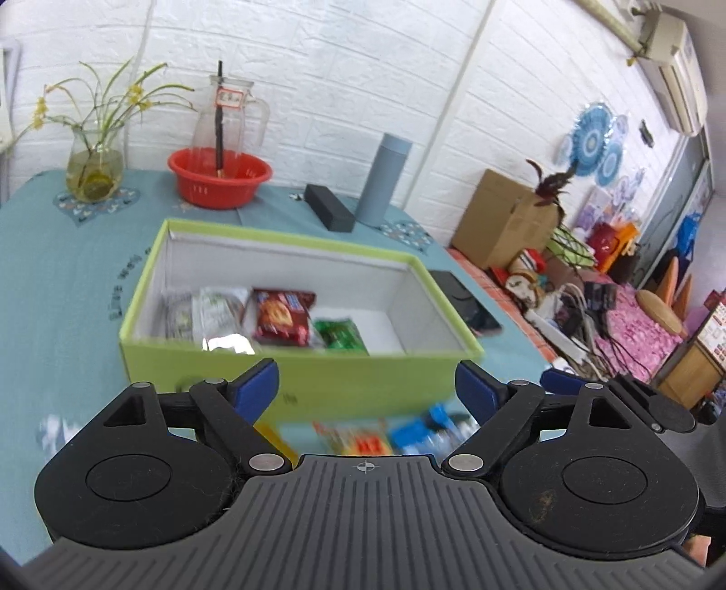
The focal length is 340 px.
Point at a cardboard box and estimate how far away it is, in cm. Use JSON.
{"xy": [504, 218], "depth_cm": 83.3}
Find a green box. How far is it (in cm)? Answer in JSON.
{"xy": [295, 372], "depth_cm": 21.7}
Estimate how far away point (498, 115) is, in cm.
77.9
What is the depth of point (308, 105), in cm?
59.7
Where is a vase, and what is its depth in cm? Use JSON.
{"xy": [95, 170], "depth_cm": 37.2}
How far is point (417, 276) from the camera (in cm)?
38.0
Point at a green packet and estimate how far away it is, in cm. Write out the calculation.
Location: (340, 336)
Endpoints: (314, 336), (360, 336)
Span in the image = 360 - 314 = 46 px
True span ≈ 4.6 cm
Depth = focal length · true span / span in the image = 340 · 4.6 / 46 = 34.0 cm
